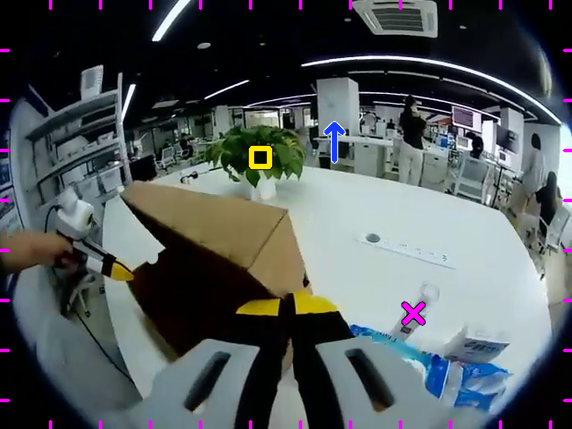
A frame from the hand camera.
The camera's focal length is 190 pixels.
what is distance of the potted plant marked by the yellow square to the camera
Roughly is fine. In this image, the depth of the potted plant marked by the yellow square is roughly 0.6m.
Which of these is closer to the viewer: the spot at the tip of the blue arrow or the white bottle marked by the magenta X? Of the spot at the tip of the blue arrow and the white bottle marked by the magenta X, nearest the camera position is the white bottle marked by the magenta X.
